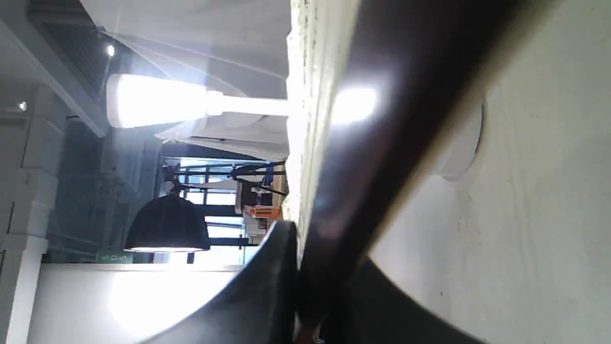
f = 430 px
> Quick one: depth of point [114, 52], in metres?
~5.020 metres
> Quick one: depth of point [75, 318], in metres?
~4.137 metres
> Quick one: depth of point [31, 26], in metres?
~3.751 metres
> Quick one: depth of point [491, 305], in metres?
~0.469 metres
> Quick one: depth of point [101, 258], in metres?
~5.078 metres
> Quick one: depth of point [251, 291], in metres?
~0.079 metres
